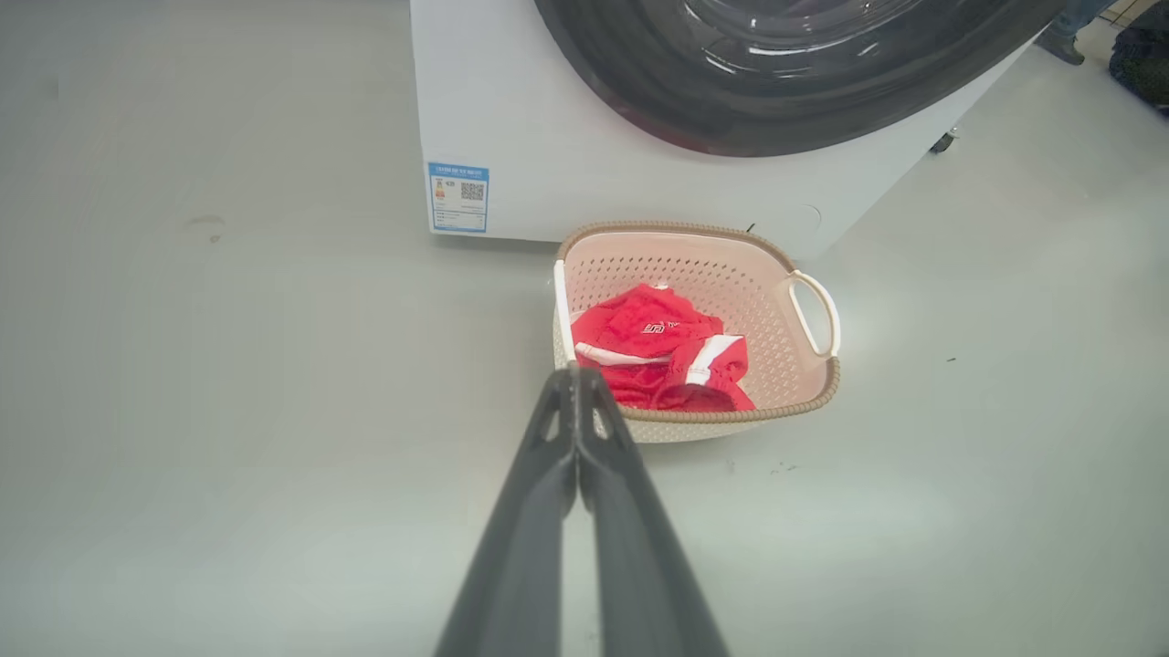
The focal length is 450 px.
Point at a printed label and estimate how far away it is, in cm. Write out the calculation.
Location: (457, 181)
Endpoints: (430, 196), (487, 199)
Span in the image = √((487 − 430)² + (199 − 196)²) = 57 px
True span ≈ 6.6 cm
Depth = focal length × true span / span in the image = 450 × 6.6 / 57 = 52.1 cm
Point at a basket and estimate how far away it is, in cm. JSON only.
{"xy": [720, 265], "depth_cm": 56.2}
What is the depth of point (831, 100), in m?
0.40
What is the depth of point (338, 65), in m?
0.74
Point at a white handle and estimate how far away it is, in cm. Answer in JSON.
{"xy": [801, 276], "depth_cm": 50.8}
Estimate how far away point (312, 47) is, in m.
0.75
